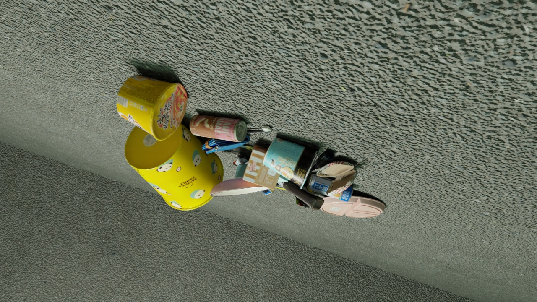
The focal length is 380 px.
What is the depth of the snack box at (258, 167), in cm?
109.1
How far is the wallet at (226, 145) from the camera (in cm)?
108.9
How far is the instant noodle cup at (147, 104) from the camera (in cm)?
88.7
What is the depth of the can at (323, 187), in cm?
119.7
